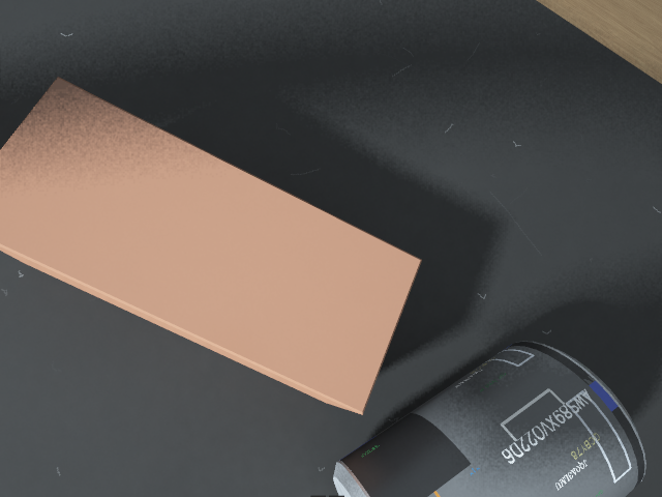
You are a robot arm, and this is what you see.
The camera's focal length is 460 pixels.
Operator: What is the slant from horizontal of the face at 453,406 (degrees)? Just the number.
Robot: 69
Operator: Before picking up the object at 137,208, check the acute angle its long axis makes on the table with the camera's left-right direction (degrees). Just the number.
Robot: 24
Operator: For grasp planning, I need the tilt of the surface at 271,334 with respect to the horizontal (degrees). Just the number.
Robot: 0
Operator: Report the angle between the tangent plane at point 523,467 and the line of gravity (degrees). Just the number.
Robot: 76
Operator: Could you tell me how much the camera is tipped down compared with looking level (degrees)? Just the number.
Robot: 71
